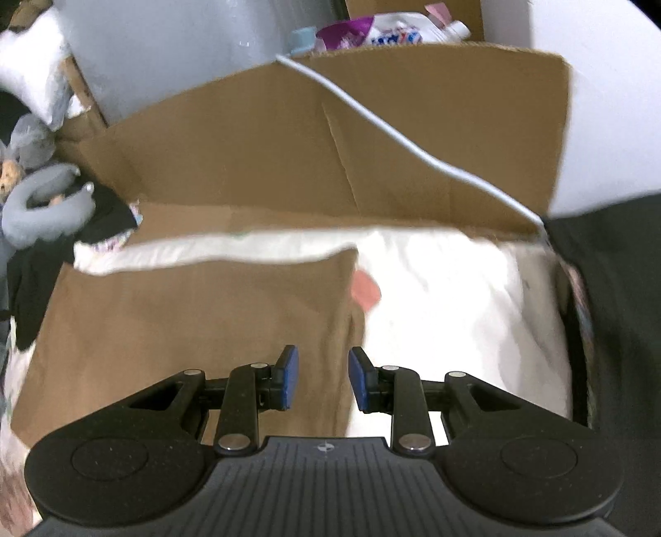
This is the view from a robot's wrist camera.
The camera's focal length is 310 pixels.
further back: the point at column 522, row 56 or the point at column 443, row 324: the point at column 443, row 324
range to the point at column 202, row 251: 41.0 centimeters
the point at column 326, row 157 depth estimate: 33.8 centimeters
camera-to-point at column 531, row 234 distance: 29.1 centimeters
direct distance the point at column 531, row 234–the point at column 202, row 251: 42.5 centimeters
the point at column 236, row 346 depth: 29.2 centimeters
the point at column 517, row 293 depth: 24.7 centimeters
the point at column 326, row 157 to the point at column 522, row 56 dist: 24.2 centimeters
